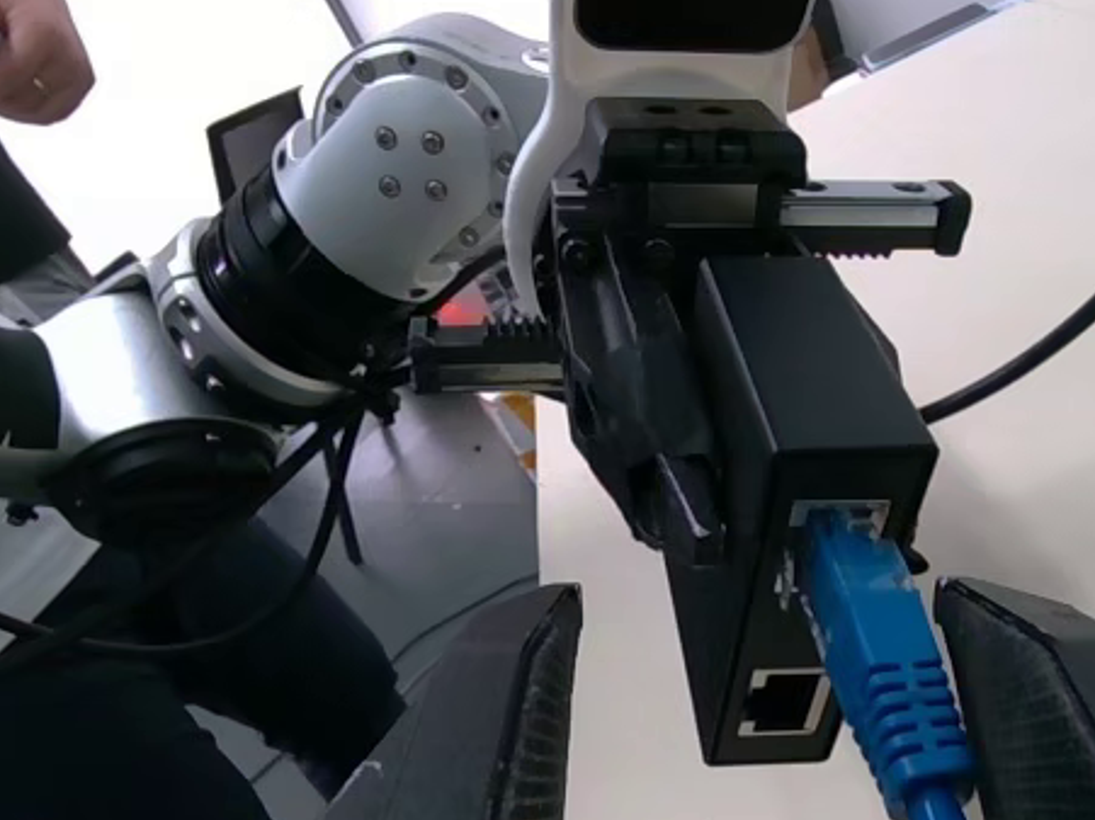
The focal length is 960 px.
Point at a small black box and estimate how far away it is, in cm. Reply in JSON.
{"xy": [817, 423], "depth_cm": 10.6}
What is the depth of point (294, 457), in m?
0.312
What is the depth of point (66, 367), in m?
0.278
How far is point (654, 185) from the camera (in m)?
0.150
